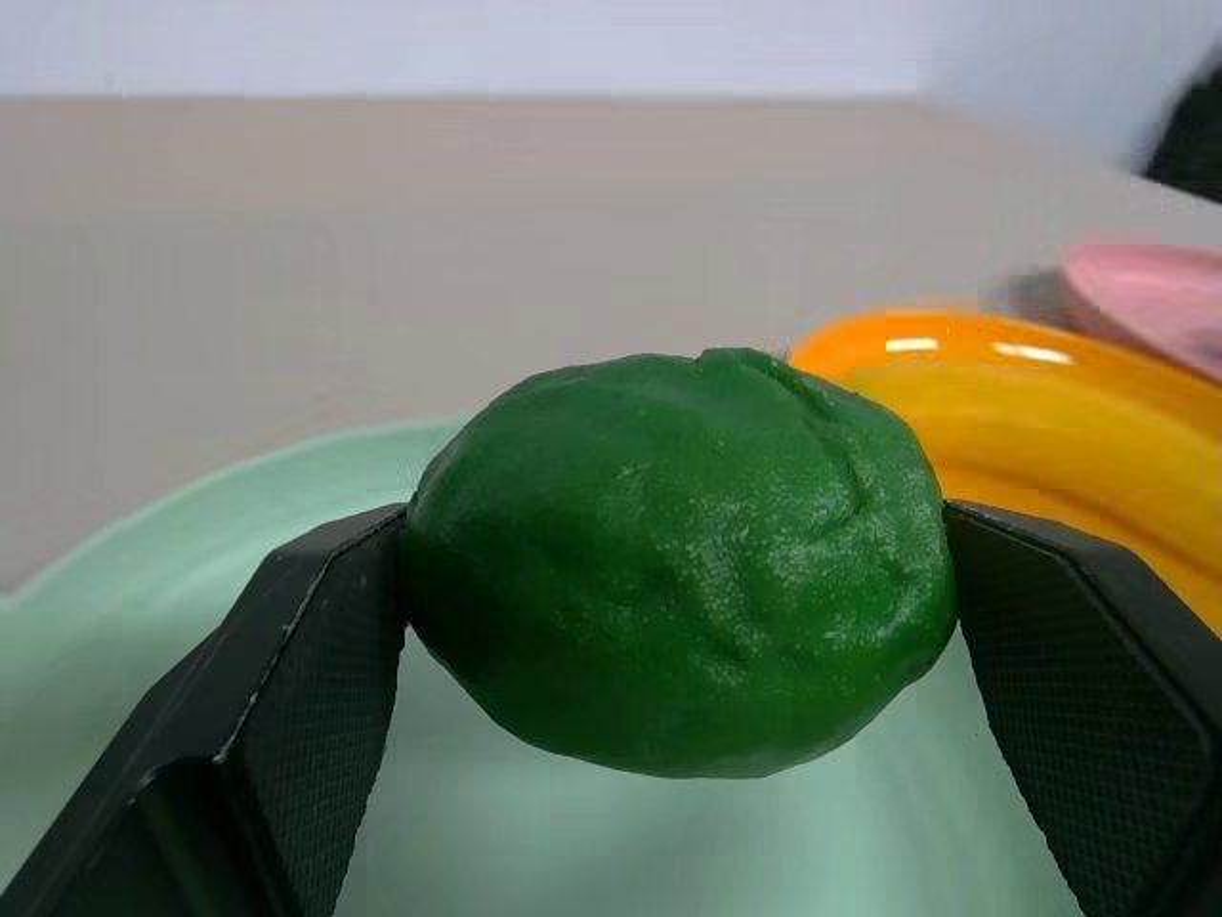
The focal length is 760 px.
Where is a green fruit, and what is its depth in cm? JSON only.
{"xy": [676, 558], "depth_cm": 7.4}
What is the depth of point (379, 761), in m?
0.087
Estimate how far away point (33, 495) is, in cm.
18.5
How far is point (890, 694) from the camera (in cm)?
8.4
